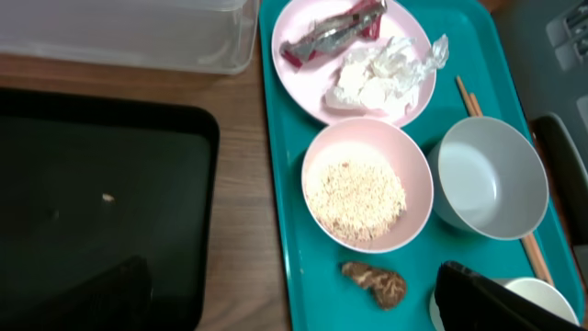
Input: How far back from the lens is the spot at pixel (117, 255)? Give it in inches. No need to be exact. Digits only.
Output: 10
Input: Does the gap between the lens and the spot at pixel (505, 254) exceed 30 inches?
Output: No.
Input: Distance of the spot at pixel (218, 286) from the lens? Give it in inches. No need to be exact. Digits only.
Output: 10
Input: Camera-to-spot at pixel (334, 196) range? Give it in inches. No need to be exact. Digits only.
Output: 11
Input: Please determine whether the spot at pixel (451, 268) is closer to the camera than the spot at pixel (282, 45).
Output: Yes.
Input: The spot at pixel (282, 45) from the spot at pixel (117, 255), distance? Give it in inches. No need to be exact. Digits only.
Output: 10
